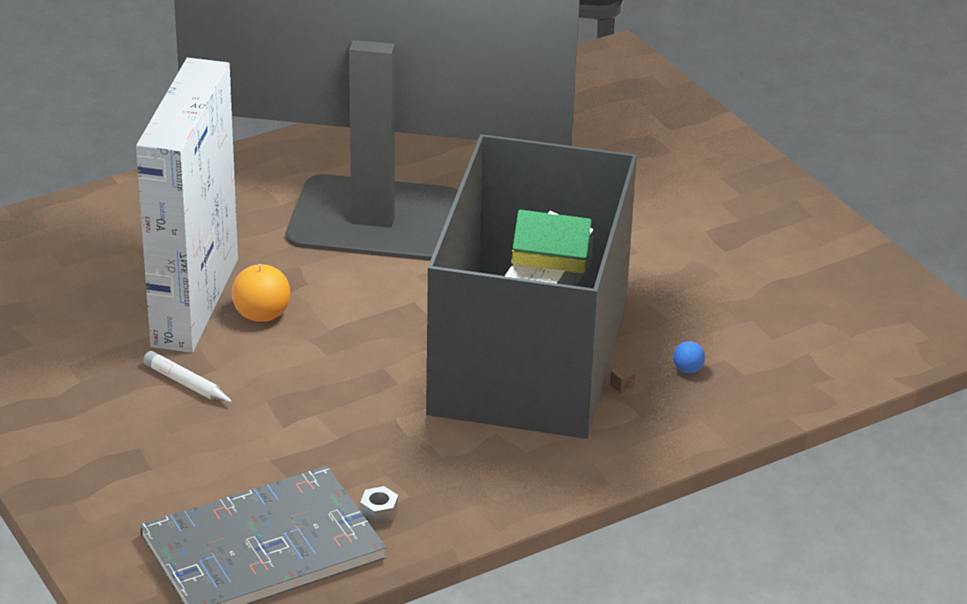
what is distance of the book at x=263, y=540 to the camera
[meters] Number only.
2.76
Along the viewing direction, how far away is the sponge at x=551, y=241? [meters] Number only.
2.95
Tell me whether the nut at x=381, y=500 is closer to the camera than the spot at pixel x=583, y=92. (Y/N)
Y
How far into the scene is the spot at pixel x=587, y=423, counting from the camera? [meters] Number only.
2.93
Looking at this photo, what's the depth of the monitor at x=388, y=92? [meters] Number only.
3.15
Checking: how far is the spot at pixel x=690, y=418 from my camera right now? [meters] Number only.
2.98
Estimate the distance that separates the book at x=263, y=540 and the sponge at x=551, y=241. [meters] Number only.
0.51
